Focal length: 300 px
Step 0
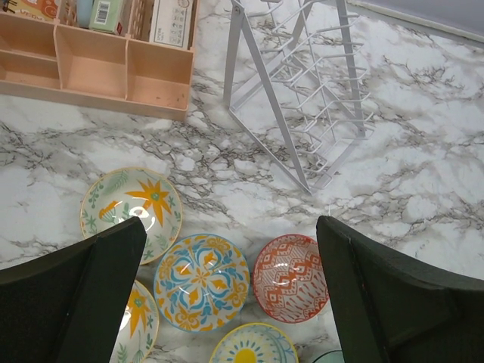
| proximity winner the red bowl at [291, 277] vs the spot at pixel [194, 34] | The spot at pixel [194, 34]. |
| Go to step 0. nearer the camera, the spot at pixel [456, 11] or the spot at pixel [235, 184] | The spot at pixel [235, 184]. |
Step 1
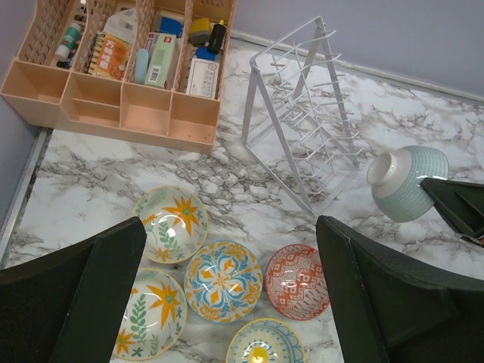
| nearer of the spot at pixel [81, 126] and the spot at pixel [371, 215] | The spot at pixel [81, 126]. |
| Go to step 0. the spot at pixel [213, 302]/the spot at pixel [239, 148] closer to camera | The spot at pixel [213, 302]. |
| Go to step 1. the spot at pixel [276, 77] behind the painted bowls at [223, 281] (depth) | 171 mm. |
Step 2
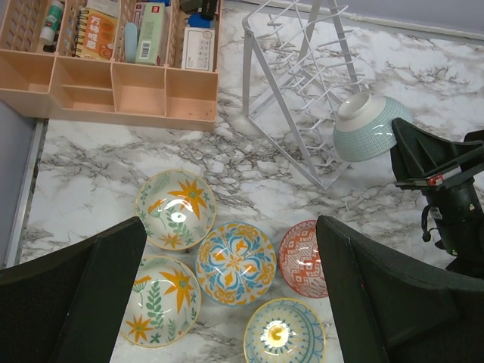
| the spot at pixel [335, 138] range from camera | 434 mm. |
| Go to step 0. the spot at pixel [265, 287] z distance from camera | 430 mm. |
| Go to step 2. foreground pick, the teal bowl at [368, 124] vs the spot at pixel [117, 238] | The spot at pixel [117, 238]. |
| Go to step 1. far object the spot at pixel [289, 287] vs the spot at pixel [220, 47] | The spot at pixel [220, 47]. |
